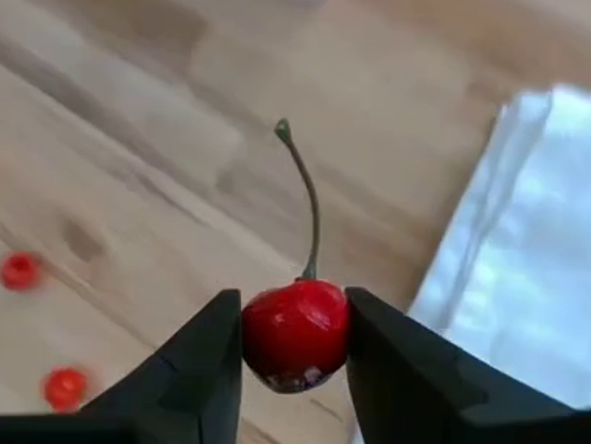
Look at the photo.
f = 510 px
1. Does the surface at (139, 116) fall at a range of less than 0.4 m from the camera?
Yes
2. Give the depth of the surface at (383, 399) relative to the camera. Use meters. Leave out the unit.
0.082
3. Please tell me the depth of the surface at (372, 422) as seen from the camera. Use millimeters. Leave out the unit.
87
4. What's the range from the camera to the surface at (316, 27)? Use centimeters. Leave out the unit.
26.8
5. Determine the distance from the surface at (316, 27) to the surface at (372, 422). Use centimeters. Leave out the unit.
22.6
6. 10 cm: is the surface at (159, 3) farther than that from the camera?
Yes
